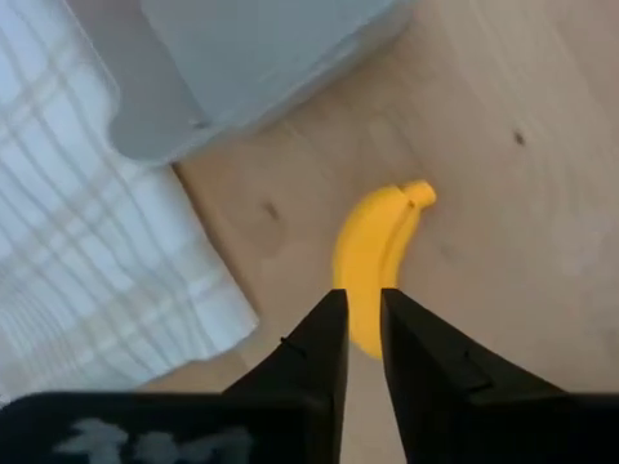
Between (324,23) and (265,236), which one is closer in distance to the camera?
(324,23)

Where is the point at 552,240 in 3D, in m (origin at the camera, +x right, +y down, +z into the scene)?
(0.115, 0.004, 0.192)

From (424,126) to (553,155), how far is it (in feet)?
0.193

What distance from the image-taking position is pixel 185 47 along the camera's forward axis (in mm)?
216

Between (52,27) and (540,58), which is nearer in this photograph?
(540,58)

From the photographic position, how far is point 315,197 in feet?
0.720

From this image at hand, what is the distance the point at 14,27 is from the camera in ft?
0.707

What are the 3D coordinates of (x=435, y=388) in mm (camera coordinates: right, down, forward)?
(20, 25, 66)

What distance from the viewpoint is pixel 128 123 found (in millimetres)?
171

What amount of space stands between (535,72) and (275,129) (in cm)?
12.4

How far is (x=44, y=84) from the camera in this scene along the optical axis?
22.1 centimetres

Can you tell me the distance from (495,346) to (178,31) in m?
0.231

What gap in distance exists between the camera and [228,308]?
22.3 centimetres

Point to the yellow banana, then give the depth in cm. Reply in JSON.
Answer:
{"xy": [378, 251], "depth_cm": 18.6}

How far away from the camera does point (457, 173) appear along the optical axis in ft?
0.645

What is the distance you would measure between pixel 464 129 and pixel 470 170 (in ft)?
0.063

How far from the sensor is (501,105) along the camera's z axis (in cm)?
18.4
